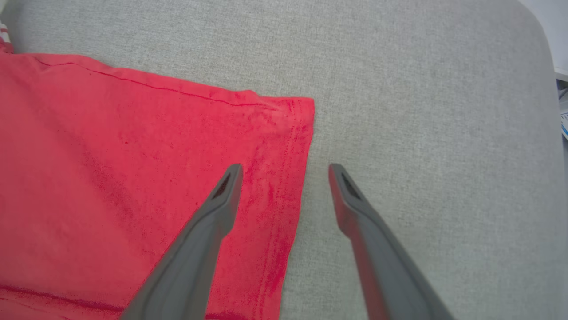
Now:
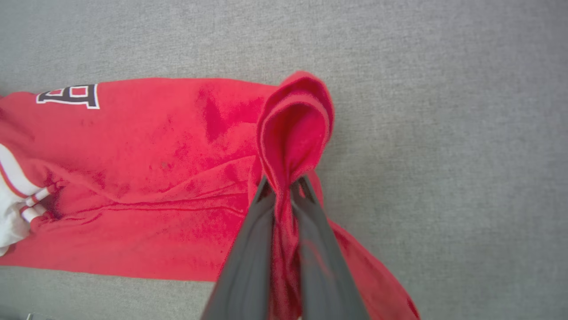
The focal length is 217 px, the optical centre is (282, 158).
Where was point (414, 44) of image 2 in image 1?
[404, 227]
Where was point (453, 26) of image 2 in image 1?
[437, 218]
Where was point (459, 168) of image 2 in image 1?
out of view
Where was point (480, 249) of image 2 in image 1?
out of view
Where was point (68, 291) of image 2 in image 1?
out of view
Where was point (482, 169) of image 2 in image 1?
out of view
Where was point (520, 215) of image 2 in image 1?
out of view
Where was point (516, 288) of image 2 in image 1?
out of view
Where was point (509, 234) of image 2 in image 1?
out of view
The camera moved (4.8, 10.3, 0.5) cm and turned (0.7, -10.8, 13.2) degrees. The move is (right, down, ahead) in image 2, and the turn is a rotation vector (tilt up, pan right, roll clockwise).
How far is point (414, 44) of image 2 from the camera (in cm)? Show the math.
Match in image 1: (404, 227)
Lens distortion: small
With the camera's turn undone = (404, 227) rotated by (-0.7, 10.8, -13.2) degrees = (481, 201)
Parallax in y = 201 - 44 = 157 px
Pixels from centre = 201 - 158 = 43 px
Depth = (focal length * move down - pixels from centre * move ahead) / parallax = (217 * 10.3 - 43 * 0.5) / 157 = (2235.1 - 21.5) / 157 = 2213.6 / 157 = 14.1 cm
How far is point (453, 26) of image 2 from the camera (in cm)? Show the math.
Match in image 1: (437, 218)
Lens distortion: too large to triangulate
Depth ~ 13.7 cm
